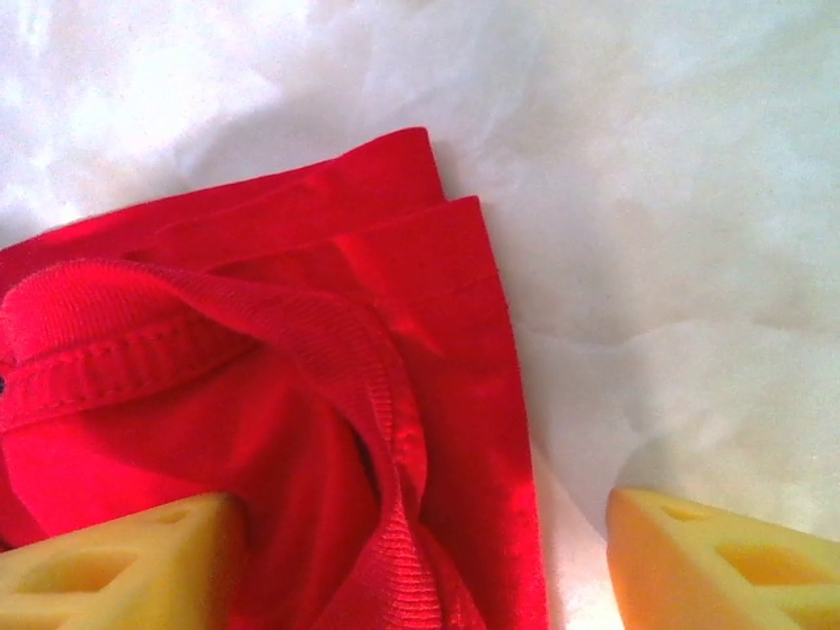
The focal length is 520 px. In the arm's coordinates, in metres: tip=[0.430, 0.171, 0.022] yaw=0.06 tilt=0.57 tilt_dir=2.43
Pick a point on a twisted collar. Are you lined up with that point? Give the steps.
Twisted collar: at (381, 394)
Where the gripper would land: (423, 515)
Offset right in the picture ≈ -0.003 m
Offset up in the picture ≈ 0.023 m
Picture right, in the arm's axes = (cos(yaw), sin(yaw)) = (cos(0.06), sin(0.06)) = (0.998, 0.060)
Picture up, in the arm's axes = (-sin(yaw), cos(yaw)) = (-0.060, 0.998)
Move = offset right × picture right + offset up × picture up = -0.003 × (0.998, 0.060) + 0.023 × (-0.060, 0.998) = (-0.004, 0.023) m
New position = tip + move = (0.430, 0.171) + (-0.004, 0.023) = (0.426, 0.194) m
Length of the move = √((-0.004)² + 0.023²) = 0.023 m
Lined up (within 0.02 m)? 0.023 ≥ 0.02, so no
